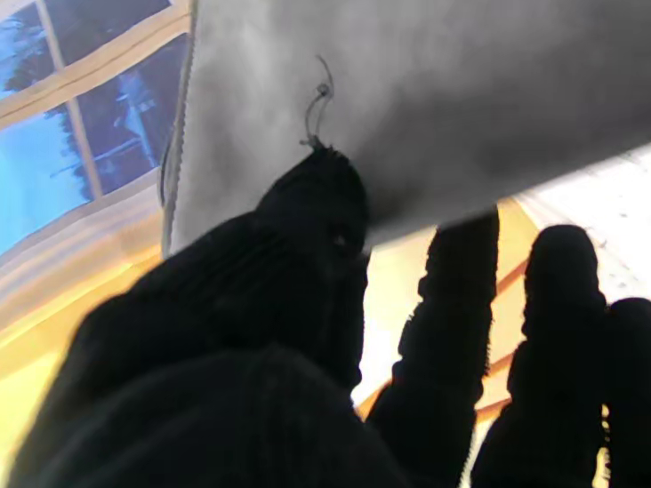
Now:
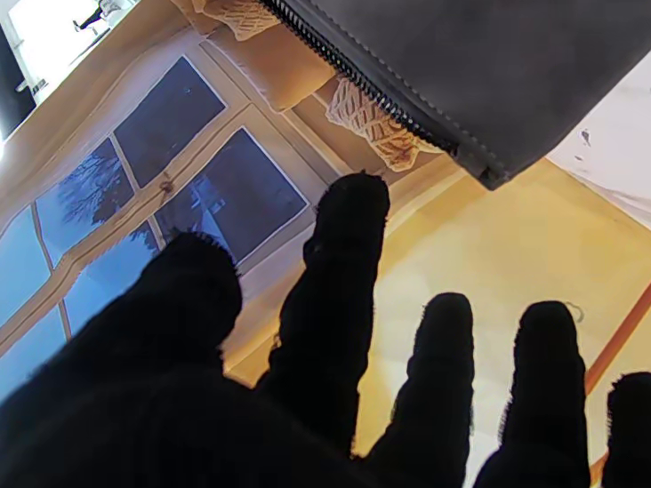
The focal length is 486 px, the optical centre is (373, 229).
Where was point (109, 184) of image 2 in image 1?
[29, 53]
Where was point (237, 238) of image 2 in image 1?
[159, 141]
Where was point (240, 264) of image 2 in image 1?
[159, 169]
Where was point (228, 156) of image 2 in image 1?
[165, 57]
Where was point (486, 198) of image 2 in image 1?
hidden
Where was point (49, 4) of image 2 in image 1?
out of view
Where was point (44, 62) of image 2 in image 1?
out of view
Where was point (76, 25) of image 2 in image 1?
out of view
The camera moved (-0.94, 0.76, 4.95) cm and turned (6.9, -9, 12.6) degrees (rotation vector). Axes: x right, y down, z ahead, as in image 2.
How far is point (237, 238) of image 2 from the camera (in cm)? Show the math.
Same point in image 1: (159, 141)
Lens distortion: small
Corrected for the turn = (159, 141) rotated by (-6.9, 9, -12.6) degrees = (239, 241)
Disparity in y = 241 − 238 = 3 px, too small to triangulate
Depth by eye ≈ 70.7 cm
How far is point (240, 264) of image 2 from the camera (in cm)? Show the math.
Same point in image 1: (159, 169)
Lens distortion: small
Corrected for the turn = (159, 169) rotated by (-6.9, 9, -12.6) degrees = (244, 266)
Disparity in x = 244 − 240 = 4 px, too small to triangulate
Depth by eye ≈ 68.1 cm
